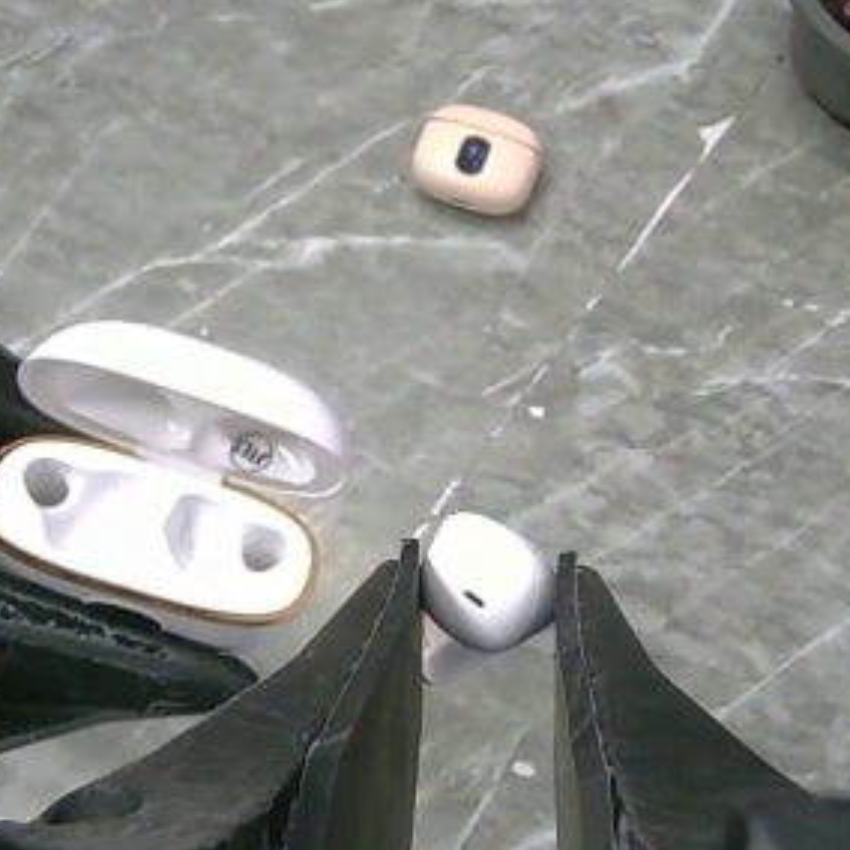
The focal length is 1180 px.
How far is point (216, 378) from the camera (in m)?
0.18
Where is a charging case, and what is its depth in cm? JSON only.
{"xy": [142, 513], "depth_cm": 18.6}
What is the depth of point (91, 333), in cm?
18.1
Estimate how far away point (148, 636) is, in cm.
18.8
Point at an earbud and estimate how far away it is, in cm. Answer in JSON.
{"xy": [489, 582], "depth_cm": 13.7}
